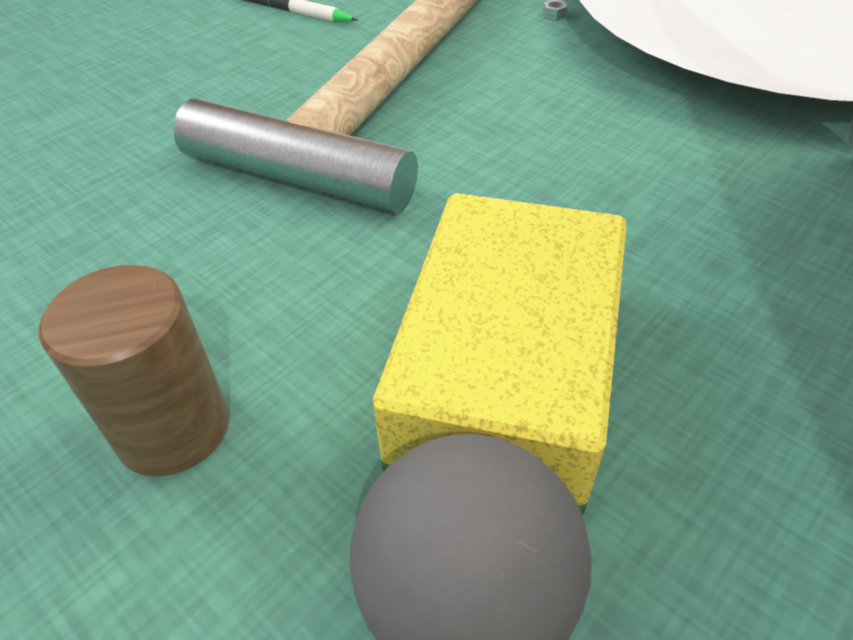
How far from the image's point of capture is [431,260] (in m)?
0.219

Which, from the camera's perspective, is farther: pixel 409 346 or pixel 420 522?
pixel 409 346

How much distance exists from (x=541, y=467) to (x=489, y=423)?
0.94 inches

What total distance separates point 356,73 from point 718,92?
188 mm

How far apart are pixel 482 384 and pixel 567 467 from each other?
31 mm

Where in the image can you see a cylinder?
(137, 367)

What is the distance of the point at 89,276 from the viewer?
190 millimetres

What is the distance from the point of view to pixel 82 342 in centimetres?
17.4

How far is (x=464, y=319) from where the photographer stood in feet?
0.660

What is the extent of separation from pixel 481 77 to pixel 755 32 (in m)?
0.162

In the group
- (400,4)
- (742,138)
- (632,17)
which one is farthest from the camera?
(400,4)

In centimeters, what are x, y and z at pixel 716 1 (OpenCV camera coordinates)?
(17.8, -19.5, 42.0)

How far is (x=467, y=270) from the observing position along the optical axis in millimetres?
215

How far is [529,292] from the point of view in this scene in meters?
0.208

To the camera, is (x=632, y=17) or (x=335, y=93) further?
(x=632, y=17)

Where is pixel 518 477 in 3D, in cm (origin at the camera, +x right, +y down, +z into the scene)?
(2.0, 3.4, 14.8)

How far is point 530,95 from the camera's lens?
358 mm

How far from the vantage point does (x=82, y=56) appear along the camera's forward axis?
1.313ft

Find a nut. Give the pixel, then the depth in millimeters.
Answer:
(555, 10), 411 millimeters
